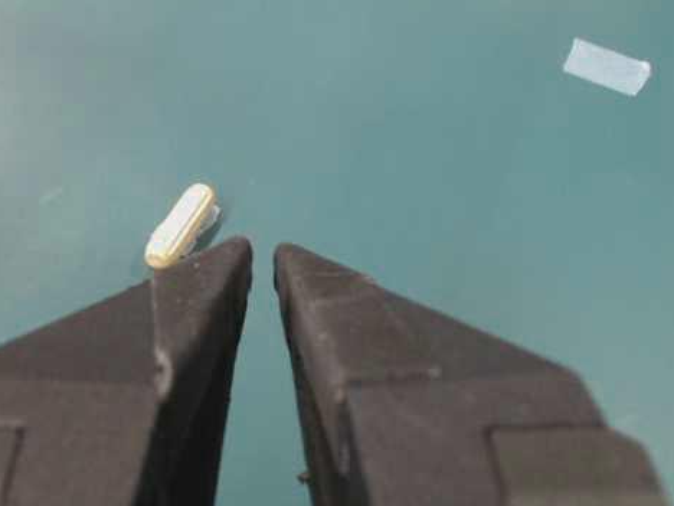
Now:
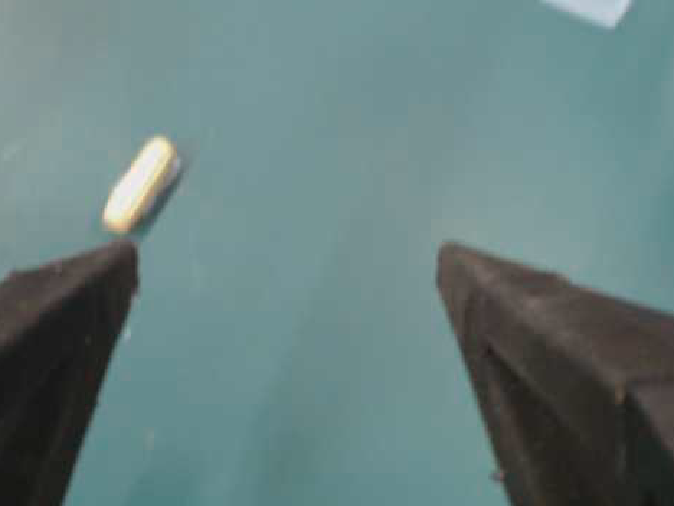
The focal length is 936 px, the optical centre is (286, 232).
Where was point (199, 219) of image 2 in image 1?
hidden
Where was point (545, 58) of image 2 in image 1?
[572, 122]
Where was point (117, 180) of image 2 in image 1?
[156, 225]
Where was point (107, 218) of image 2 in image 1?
[148, 257]
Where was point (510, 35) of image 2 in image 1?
[537, 101]
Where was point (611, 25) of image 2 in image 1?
[632, 94]
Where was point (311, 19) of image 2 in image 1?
[343, 84]
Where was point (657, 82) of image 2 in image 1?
out of view
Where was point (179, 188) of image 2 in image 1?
[218, 231]
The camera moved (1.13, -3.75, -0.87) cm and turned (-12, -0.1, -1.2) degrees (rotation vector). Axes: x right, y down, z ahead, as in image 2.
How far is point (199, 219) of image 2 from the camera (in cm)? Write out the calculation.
In image 1: hidden, so can't triangulate
Depth ≈ 23.6 cm
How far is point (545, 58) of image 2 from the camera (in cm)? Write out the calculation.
In image 1: (572, 122)
Lens distortion: small
Without the rotation = (572, 122) rotated by (12, 0.1, 1.2) degrees = (592, -78)
Shift in y = -78 − 58 = -136 px
Pixels from centre = -78 − 232 = -310 px
Depth = (focal length × move down − pixels from centre × move ahead) / shift = (936 × (-3.75) − (-310) × (-0.87)) / (-136) = (-3510 − 269.7) / (-136) = -3779.7 / (-136) = 27.8 cm
